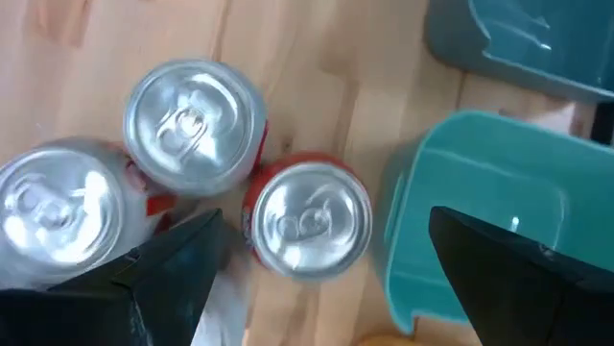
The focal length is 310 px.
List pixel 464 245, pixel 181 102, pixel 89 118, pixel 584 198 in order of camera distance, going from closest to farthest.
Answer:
pixel 464 245, pixel 181 102, pixel 89 118, pixel 584 198

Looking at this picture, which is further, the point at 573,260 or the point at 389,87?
the point at 389,87

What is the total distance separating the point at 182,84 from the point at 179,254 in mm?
82

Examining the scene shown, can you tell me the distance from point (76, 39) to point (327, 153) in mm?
214

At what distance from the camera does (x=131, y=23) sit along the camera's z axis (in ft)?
0.792

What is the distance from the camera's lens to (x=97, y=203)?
0.129 metres

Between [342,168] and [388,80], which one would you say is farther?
[388,80]

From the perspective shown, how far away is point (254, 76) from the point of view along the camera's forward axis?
0.254m

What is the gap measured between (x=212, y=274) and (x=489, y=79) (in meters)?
0.289

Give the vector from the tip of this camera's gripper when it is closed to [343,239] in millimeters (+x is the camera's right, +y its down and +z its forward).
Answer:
(7, 12, 32)

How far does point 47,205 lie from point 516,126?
25.4cm

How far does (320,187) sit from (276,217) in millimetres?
23

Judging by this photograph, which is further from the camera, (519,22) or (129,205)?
(519,22)

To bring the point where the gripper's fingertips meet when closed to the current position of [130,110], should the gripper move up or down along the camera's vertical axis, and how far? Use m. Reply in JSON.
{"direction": "up", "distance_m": 0.044}

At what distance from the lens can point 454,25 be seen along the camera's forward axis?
0.730ft

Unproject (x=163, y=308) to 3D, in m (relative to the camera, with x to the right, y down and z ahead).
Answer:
(-0.032, 0.031, 0.070)

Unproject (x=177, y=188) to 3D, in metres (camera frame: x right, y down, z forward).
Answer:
(-0.056, 0.008, 0.137)

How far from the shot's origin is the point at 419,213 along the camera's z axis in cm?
27.1

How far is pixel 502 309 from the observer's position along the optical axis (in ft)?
0.246

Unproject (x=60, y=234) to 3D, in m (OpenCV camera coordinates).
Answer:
(-0.101, 0.026, 0.128)

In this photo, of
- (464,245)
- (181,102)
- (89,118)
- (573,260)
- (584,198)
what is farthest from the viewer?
(584,198)

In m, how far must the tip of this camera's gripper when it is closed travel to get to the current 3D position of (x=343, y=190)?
0.034

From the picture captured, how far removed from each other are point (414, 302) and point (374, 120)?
146mm

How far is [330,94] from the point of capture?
0.262m

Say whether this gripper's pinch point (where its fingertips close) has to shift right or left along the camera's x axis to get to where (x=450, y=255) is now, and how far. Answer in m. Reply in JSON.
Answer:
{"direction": "right", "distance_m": 0.034}

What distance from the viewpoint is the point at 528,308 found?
67mm

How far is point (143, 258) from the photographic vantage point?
0.227 feet
